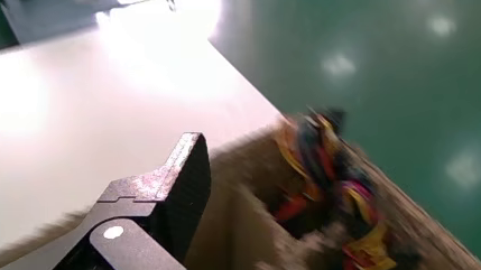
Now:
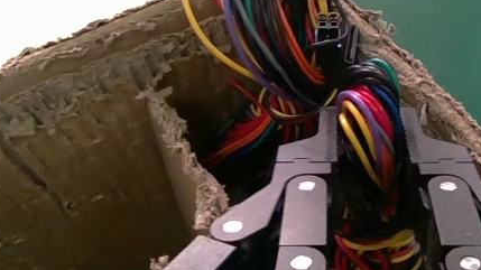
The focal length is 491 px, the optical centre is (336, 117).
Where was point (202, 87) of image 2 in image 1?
[261, 187]
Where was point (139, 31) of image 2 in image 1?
[237, 157]
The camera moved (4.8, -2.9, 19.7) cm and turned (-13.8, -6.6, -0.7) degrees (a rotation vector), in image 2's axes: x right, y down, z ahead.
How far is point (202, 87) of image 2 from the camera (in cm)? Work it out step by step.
Same point in image 1: (261, 187)
Lens distortion: small
With the camera's turn undone = (261, 187) rotated by (13.8, 6.6, 0.7) degrees = (319, 67)
Parallax in x = 319 - 202 = 117 px
Pixels from centre = 319 - 336 = -17 px
Depth = (focal length * move right - pixels from centre * move ahead) / parallax = (491 * 4.8 - (-17) * 19.7) / 117 = (2356.8 - (-334.9)) / 117 = 2691.7 / 117 = 23.0 cm
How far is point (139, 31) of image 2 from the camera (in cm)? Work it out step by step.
Same point in image 1: (237, 157)
Lens distortion: small
With the camera's turn undone = (237, 157) rotated by (13.8, 6.6, 0.7) degrees = (295, 37)
Parallax in x = 295 - 139 = 156 px
Pixels from centre = 295 - 336 = -41 px
Depth = (focal length * move right - pixels from centre * move ahead) / parallax = (491 * 4.8 - (-41) * 19.7) / 156 = (2356.8 - (-807.7)) / 156 = 3164.5 / 156 = 20.3 cm
